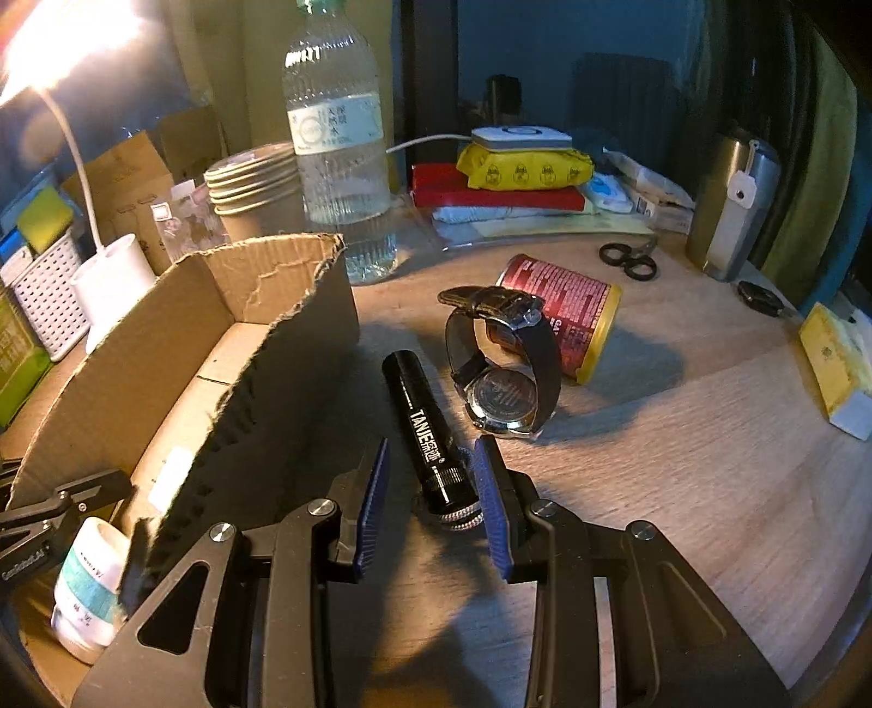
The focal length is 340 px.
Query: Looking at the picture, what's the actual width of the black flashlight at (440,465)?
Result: 0.021 meters
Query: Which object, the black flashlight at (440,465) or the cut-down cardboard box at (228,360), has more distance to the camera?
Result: The cut-down cardboard box
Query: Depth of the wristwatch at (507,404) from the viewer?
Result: 0.161 meters
